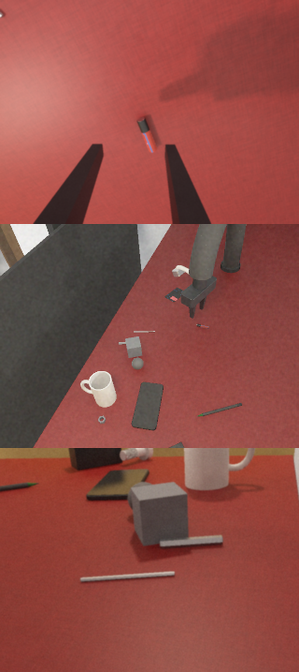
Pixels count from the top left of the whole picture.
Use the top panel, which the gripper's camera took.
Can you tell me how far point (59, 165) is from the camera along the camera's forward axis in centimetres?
23.2

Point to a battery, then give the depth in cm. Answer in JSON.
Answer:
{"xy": [146, 134], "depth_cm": 20.7}

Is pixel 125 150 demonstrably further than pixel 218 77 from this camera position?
Yes

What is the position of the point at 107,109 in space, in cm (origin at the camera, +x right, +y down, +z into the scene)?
(-4.8, -0.4, 20.4)

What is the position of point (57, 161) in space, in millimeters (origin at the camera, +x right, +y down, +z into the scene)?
(-117, 63, 230)

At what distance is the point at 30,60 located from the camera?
181 millimetres

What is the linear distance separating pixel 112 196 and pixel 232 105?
201 millimetres

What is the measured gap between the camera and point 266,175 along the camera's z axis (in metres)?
0.252

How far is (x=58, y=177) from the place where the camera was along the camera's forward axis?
0.240 m

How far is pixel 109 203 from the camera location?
0.861 feet

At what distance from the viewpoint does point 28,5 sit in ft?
0.532

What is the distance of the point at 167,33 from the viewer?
6.91 inches

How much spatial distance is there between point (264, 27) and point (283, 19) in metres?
0.018

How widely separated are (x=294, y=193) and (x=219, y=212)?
0.113 meters

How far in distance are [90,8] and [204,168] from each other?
0.227 m

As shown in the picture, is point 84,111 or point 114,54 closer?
point 114,54

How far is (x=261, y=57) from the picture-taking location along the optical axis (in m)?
0.188

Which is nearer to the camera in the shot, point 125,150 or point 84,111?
point 84,111
